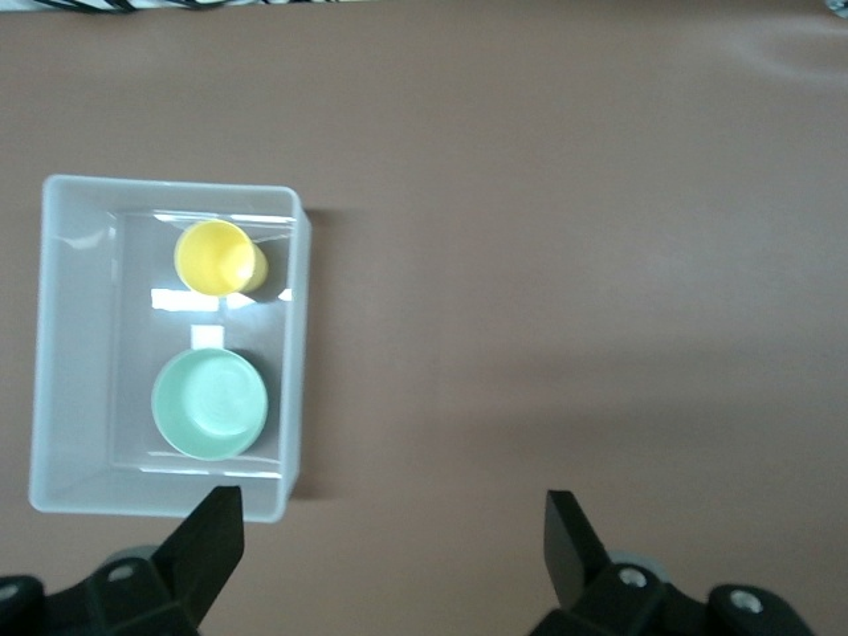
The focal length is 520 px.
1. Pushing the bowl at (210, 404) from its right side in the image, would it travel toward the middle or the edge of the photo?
the edge
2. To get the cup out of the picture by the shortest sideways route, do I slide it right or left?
left
